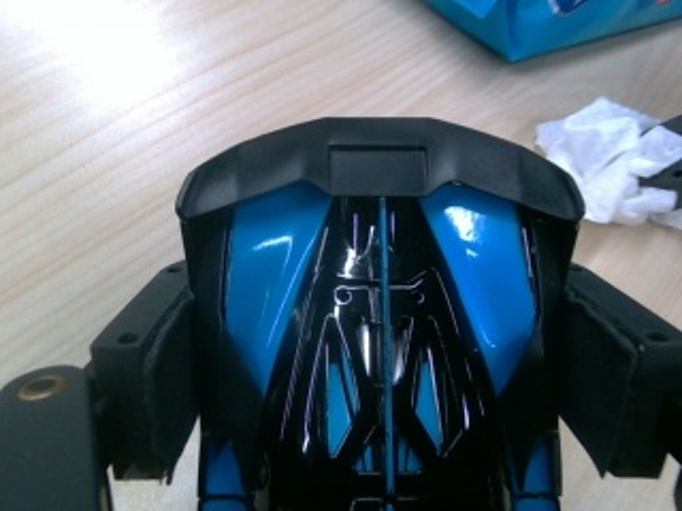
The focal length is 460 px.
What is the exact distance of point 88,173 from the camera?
18.3 centimetres

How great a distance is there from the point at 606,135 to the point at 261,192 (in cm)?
16.4

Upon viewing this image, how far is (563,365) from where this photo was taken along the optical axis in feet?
0.264

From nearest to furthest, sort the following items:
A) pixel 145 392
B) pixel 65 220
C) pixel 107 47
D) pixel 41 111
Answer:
pixel 145 392 → pixel 65 220 → pixel 41 111 → pixel 107 47

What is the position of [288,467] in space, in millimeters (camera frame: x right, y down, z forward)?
(-9, 36, 77)

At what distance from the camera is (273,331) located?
76mm

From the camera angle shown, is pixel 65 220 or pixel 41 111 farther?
pixel 41 111

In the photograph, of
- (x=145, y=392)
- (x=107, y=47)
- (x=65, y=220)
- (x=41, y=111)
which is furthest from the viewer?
(x=107, y=47)

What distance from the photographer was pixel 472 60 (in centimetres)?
23.8

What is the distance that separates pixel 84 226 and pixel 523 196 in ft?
0.519

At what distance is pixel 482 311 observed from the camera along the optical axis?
0.076m

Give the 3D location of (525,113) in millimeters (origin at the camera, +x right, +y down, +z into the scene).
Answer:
(87, -67, 222)

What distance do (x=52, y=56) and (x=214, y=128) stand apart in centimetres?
9.3

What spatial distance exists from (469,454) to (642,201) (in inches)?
5.81

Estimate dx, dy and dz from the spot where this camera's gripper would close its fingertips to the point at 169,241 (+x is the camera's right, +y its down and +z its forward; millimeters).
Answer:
(-70, -13, 57)

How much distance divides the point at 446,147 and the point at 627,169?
0.138 meters

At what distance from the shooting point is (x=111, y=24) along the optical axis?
230mm

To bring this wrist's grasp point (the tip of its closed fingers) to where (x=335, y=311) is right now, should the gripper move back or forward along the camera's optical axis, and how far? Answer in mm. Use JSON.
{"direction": "back", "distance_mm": 36}

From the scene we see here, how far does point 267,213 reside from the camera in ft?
0.250

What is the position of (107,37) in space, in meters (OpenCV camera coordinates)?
(-0.116, -0.109, 0.225)

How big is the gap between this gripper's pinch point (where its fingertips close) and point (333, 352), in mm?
38

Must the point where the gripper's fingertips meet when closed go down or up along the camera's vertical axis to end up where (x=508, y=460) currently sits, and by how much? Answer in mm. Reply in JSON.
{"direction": "down", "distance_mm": 25}

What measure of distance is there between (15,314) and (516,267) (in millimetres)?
159

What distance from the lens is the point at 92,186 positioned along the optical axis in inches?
7.08

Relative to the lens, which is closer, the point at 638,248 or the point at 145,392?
the point at 145,392

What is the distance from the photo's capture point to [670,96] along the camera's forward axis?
9.37 inches
